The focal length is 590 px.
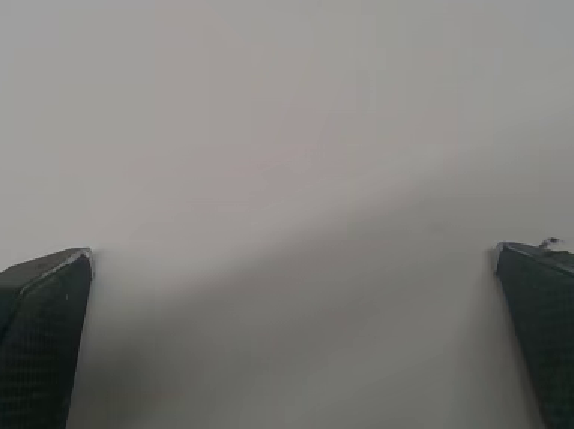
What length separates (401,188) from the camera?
0.107 meters

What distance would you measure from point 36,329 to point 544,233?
0.083 m

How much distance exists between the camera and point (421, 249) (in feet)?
0.340

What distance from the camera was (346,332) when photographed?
0.324 ft

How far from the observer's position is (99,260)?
0.336 feet

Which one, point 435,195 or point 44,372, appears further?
point 435,195

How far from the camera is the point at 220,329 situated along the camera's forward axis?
3.87 inches

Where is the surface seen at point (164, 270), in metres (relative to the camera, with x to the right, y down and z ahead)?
(-0.021, 0.010, 0.102)

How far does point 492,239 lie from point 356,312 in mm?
27

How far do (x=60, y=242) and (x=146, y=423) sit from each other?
3.5 cm

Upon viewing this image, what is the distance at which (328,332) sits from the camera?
99 millimetres

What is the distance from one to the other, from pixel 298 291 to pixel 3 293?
4.7 cm

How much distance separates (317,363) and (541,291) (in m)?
0.036

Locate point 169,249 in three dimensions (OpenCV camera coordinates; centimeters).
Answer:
(-2.1, 0.6, 10.3)

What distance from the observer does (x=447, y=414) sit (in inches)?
3.73

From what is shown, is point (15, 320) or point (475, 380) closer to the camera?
point (15, 320)

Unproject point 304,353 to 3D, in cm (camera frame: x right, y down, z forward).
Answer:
(0.3, 2.3, 9.7)

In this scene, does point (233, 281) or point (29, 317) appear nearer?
point (29, 317)

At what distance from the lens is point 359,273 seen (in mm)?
102

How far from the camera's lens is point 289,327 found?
99mm
